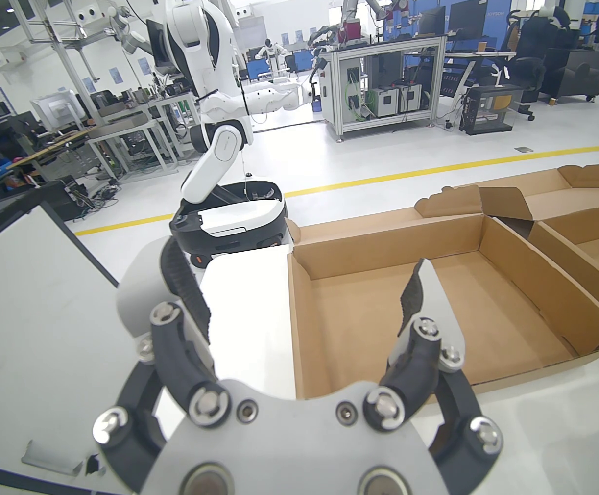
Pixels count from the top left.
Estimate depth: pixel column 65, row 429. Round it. 31 centimeters
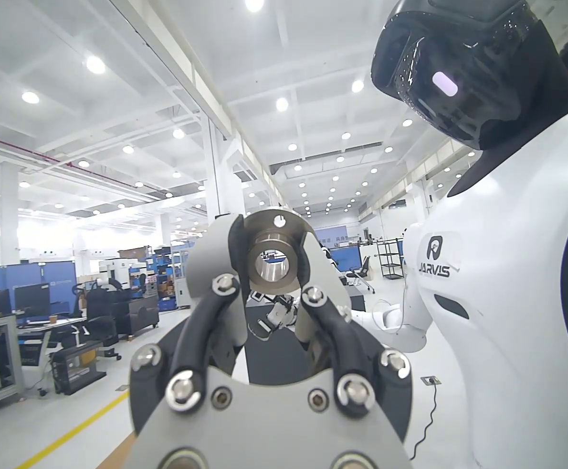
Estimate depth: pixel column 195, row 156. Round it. 508 centimeters
